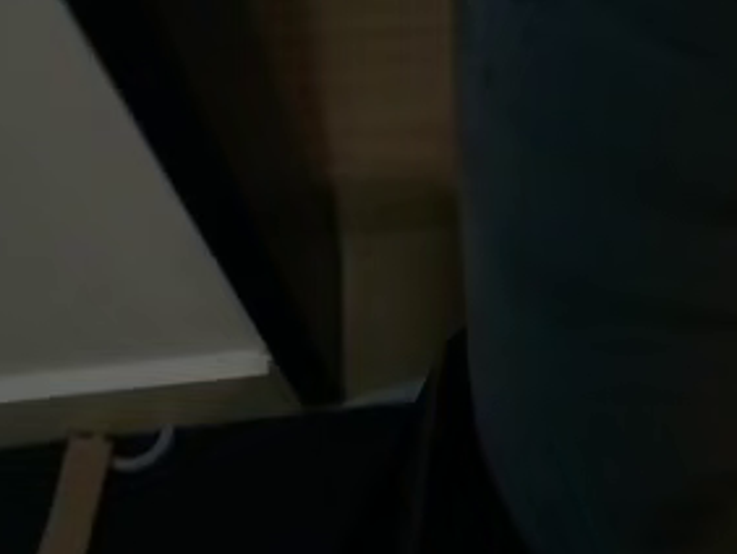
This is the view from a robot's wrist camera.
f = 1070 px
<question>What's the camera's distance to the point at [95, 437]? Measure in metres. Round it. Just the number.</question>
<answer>0.78</answer>
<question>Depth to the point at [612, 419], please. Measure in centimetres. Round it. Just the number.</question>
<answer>6</answer>
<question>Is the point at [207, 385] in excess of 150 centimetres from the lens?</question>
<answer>no</answer>
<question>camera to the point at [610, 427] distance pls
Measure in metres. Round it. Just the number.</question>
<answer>0.06</answer>
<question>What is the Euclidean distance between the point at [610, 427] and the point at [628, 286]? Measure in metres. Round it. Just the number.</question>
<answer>0.01</answer>
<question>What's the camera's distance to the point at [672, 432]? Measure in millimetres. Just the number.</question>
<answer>59</answer>
